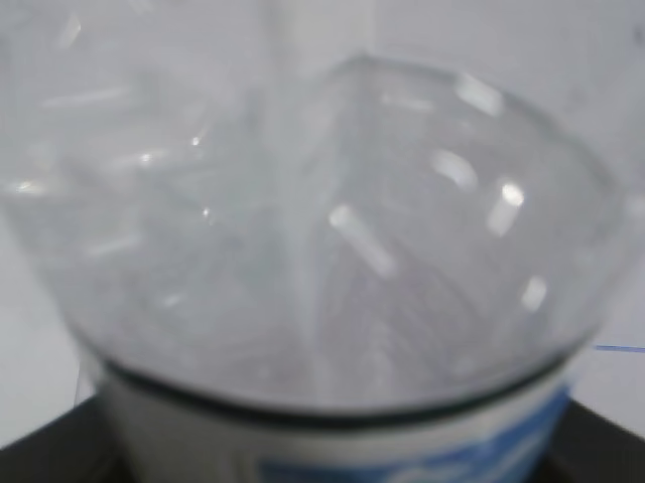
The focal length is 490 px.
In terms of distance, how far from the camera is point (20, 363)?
0.406 meters

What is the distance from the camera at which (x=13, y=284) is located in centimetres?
41.5

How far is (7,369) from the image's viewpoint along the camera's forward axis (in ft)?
1.317

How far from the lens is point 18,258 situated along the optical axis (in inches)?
16.54

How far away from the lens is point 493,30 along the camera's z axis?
492mm

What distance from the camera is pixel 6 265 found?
16.11 inches
